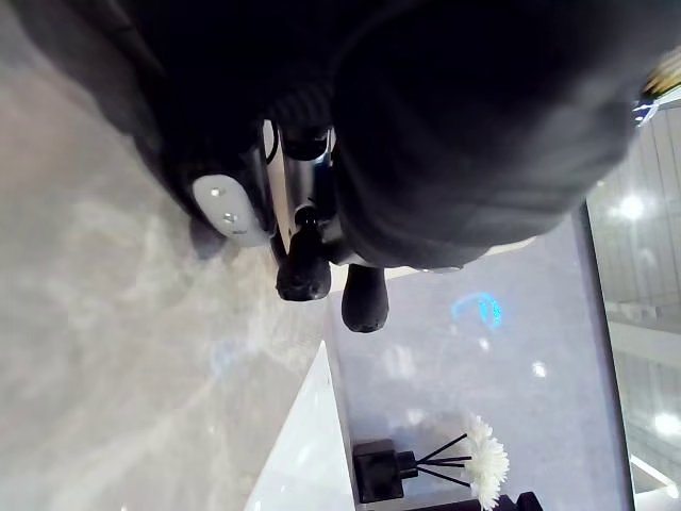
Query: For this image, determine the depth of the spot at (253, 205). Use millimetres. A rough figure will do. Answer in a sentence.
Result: Along the camera's viewing axis, the spot at (253, 205) is 95 mm out.
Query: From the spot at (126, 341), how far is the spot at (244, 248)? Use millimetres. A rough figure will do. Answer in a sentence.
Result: Taking depth into account, the spot at (126, 341) and the spot at (244, 248) are 66 mm apart.
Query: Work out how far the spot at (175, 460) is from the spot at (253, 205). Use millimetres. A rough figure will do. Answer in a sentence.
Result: The vector from the spot at (175, 460) to the spot at (253, 205) has a length of 70 mm.
